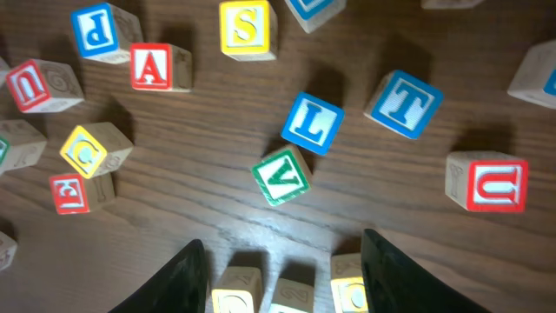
Based on real dimensions, which is larger, the blue block at pixel <315, 117> or the yellow-topped cube at pixel <97, 148>? -> the yellow-topped cube
The yellow-topped cube at pixel <97, 148> stays put; if you carried the blue block at pixel <315, 117> there, would you move it right or left across the image? -> left
